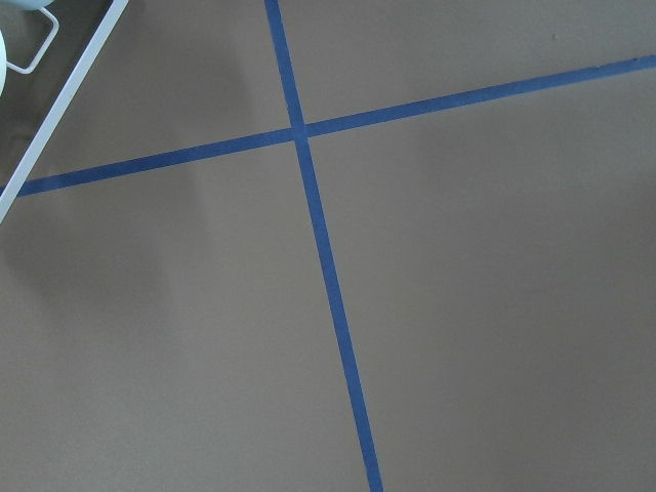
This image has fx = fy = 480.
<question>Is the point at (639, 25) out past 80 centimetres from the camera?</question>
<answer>no</answer>
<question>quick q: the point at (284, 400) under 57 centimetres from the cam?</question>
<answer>yes</answer>
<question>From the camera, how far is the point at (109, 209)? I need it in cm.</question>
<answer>around 34.4 centimetres</answer>
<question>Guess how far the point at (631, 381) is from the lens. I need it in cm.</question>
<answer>around 36.0 centimetres</answer>
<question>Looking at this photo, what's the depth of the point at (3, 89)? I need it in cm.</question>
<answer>around 33.9 centimetres</answer>
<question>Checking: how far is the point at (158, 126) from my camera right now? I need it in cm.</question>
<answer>around 34.7 centimetres</answer>
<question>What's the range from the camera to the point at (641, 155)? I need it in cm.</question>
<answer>around 36.3 centimetres</answer>
